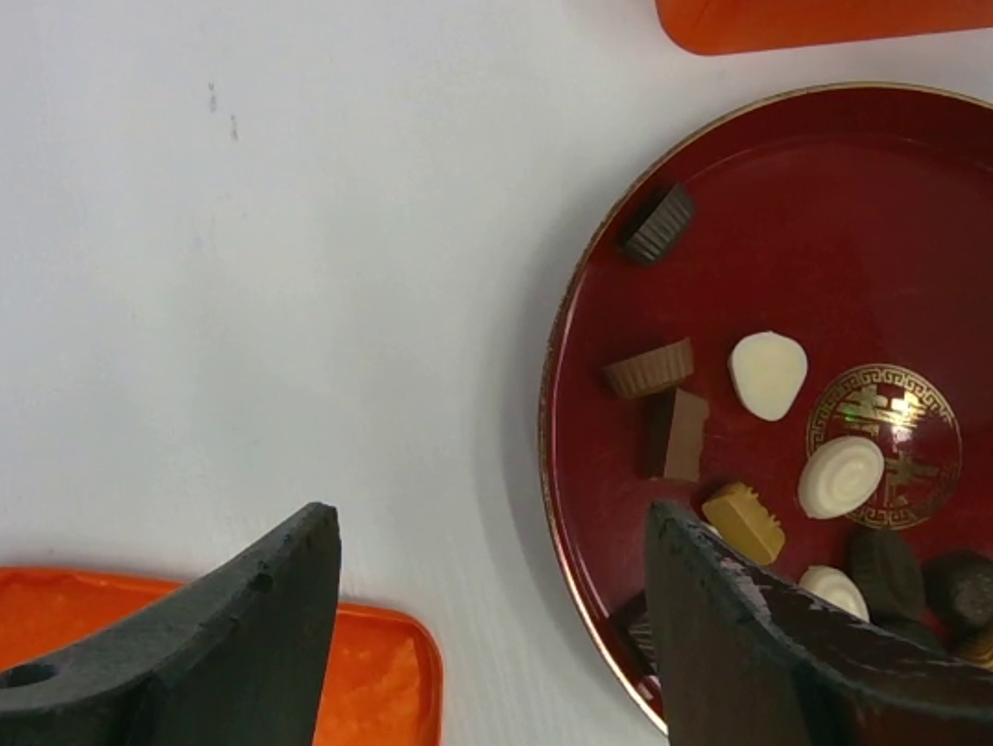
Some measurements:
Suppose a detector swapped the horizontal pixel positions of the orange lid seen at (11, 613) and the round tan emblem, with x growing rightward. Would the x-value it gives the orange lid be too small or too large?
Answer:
Too large
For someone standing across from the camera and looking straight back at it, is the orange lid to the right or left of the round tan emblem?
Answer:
Right
